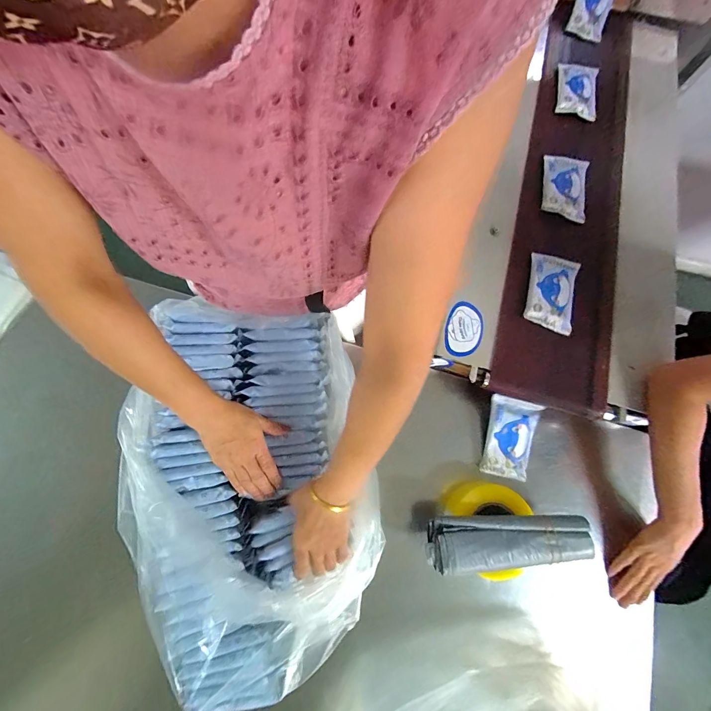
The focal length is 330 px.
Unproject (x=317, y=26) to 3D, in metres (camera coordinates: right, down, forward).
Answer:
(-0.017, -0.151, 0.152)

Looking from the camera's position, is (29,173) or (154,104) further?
(29,173)

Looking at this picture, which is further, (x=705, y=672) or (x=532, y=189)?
(x=705, y=672)

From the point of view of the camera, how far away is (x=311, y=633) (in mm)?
449

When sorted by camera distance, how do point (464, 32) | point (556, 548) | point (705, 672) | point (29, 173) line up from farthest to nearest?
point (705, 672)
point (556, 548)
point (29, 173)
point (464, 32)

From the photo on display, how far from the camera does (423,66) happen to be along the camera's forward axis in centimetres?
15.1

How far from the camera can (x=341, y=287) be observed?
1.598ft

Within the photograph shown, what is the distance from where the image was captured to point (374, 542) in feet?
1.623

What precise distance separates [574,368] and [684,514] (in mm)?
263

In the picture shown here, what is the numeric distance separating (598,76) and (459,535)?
989mm

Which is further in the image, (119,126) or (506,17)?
(119,126)

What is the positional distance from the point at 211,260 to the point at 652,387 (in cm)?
71.5

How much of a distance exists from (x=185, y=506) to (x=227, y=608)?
5.96 inches

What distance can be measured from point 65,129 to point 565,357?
0.697m

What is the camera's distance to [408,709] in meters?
0.482

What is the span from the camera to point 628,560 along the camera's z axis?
0.565m

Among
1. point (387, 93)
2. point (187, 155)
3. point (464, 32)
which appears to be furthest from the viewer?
point (187, 155)

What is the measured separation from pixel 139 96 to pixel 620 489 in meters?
0.880

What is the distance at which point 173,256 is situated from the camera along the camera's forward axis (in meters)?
0.313

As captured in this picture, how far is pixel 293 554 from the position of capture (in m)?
0.455

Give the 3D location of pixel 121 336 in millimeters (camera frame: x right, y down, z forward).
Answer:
(-255, -21, 359)

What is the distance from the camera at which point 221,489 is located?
0.498 metres

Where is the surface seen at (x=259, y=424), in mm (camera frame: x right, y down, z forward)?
(-143, 102, 492)
